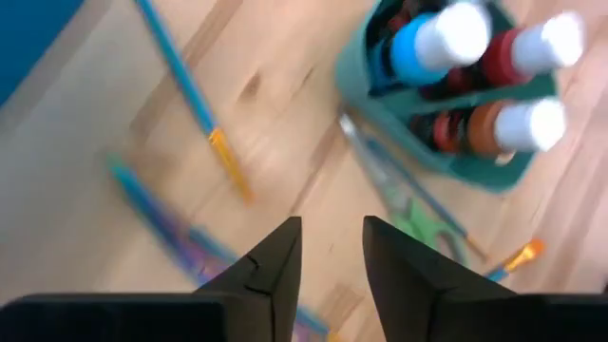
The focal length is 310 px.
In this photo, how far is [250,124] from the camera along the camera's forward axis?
20.9cm

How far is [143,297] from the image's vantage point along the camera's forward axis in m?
0.035

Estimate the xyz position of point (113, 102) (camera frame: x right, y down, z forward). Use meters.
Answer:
(-0.114, -0.043, 0.181)

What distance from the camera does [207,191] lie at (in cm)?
20.2

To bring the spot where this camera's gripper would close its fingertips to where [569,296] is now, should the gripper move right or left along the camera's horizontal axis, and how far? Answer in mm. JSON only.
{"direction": "right", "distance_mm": 20}

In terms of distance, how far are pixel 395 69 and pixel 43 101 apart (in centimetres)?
19.7

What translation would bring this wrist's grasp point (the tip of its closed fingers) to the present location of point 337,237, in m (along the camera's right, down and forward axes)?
(0.014, 0.029, 0.126)

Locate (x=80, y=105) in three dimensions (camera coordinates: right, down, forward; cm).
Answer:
(-13.0, -3.9, 17.5)

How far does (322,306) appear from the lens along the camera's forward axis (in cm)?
23.5

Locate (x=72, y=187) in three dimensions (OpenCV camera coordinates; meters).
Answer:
(-0.136, 0.008, 0.177)

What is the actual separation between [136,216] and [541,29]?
25.5 cm

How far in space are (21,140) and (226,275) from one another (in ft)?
0.586

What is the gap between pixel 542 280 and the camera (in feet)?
1.043

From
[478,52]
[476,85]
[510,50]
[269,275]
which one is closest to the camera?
[269,275]

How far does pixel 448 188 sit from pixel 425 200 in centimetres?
2.8

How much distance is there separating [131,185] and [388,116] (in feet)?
0.544

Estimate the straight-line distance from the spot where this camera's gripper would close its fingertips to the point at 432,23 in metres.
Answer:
0.109

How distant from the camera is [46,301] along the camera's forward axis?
3.4 cm

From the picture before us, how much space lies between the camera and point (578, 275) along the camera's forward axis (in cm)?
33.6

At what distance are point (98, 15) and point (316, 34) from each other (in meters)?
0.135

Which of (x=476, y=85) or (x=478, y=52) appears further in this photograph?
(x=476, y=85)

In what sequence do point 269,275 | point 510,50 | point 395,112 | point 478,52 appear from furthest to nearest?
point 395,112 → point 510,50 → point 478,52 → point 269,275

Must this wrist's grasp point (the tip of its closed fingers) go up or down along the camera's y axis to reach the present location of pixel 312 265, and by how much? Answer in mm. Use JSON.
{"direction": "down", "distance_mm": 49}

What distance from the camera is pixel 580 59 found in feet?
1.036

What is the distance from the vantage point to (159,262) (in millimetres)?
195

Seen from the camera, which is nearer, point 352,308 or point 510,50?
point 510,50

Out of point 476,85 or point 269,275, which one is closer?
point 269,275
